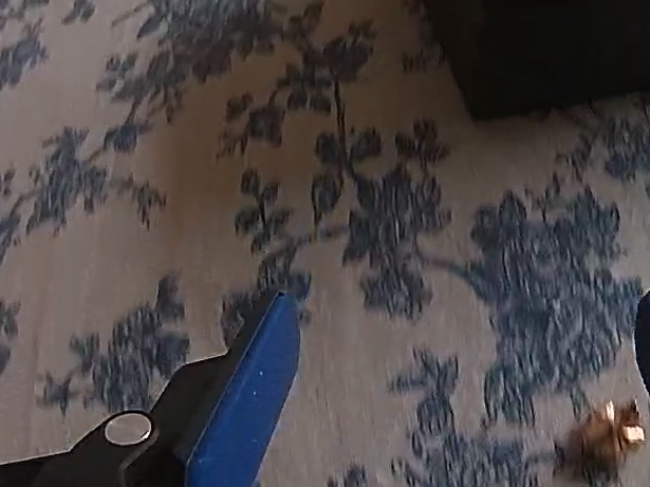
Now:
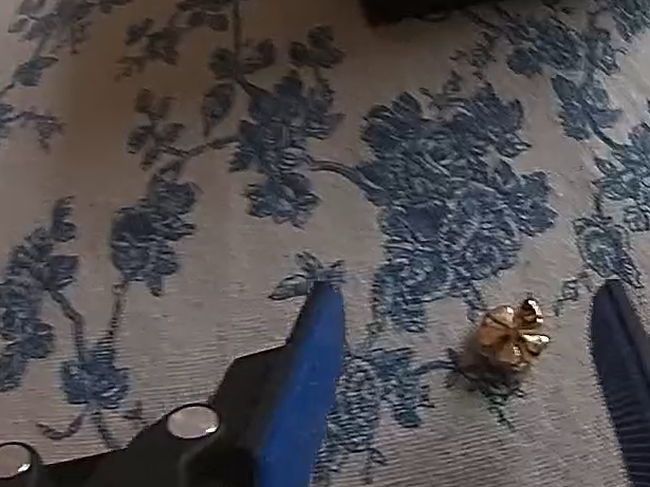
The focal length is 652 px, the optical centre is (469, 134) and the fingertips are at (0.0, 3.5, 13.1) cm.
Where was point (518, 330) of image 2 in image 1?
[620, 426]
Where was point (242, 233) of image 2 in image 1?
[358, 326]
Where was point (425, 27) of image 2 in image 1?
[526, 126]
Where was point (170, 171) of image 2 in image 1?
[281, 257]
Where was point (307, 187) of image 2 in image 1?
[420, 283]
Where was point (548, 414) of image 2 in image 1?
out of view
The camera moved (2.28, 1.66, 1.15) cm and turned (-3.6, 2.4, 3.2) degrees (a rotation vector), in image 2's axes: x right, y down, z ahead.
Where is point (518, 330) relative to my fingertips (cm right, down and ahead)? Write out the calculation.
In image 1: (620, 426)
Lens distortion: too large to triangulate
Depth: about 13.3 cm
Right of the camera = (x - centre x) * depth / focal length = (518 - 469) * 13.3 / 652 = 1.0 cm
Down from the camera = (y - centre y) * depth / focal length = (330 - 134) * 13.3 / 652 = 4.0 cm
Offset = (right, down, depth) - fingertips = (1.0, 4.0, 13.3) - (0.0, 3.5, 13.1) = (1.0, 0.5, 0.2) cm
Would closing now pinch that exact spot? yes
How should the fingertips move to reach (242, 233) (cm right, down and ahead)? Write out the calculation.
In image 1: (358, 326)
Lens distortion: too large to triangulate
Depth: about 15.2 cm
Right of the camera: about -5.6 cm
Down from the camera: about 2.4 cm
Offset = (right, down, depth) - fingertips = (-5.6, 2.4, 15.2) - (0.0, 3.5, 13.1) = (-5.6, -1.1, 2.1) cm
Would closing now pinch that exact spot? no
